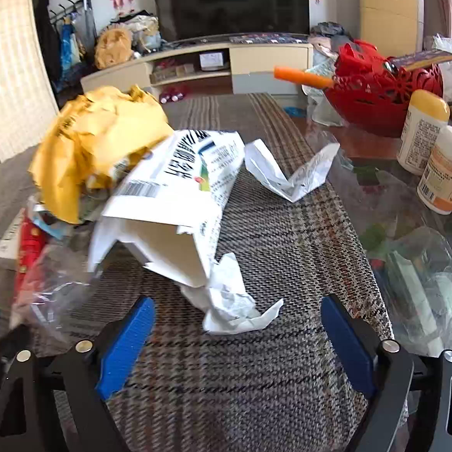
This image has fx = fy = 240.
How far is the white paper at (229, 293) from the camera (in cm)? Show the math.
Physical span ~ 4.0 cm
Opposite edges: (211, 268), (254, 329)
Span in pixels = sqrt((254 - 211)**2 + (329 - 268)**2) = 75 px
Distance from the camera = focal length * physical span / span in pixels = 240 * 4.0 / 75 = 12.8 cm
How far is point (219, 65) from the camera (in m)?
1.161
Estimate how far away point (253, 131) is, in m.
0.295
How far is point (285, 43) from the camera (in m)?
1.004
